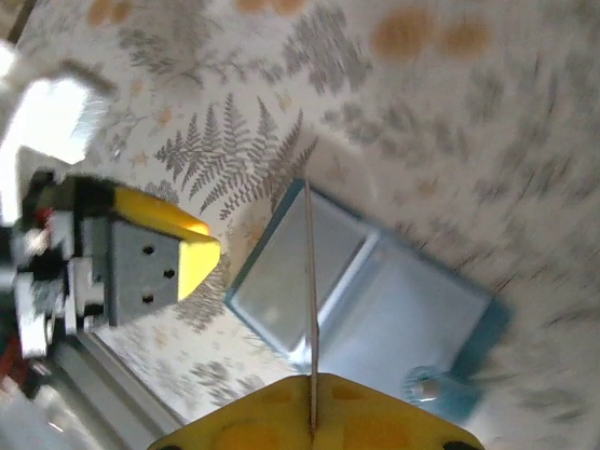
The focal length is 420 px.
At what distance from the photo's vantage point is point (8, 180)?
0.194m

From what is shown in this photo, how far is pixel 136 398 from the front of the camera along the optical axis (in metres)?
0.323

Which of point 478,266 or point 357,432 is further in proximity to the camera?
point 478,266

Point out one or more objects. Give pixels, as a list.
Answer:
- card (310,291)

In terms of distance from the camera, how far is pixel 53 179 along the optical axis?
9.83 inches

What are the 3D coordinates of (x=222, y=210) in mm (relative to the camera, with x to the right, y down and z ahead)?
(-59, -11, 323)

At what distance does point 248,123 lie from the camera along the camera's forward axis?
33.0 cm

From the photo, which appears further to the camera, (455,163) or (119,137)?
(119,137)

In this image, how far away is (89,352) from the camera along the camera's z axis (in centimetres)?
36.0

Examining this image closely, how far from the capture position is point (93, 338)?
1.182 ft

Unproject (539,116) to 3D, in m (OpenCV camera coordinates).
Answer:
(0.132, -0.060, 0.231)

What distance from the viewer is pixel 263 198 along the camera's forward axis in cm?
30.7

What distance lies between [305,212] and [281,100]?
0.320 ft

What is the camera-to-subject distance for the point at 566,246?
0.211 m

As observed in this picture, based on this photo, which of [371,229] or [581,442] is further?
[371,229]

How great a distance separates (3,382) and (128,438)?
0.589ft

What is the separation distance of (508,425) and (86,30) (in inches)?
21.14

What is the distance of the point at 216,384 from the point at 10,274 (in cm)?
15.0
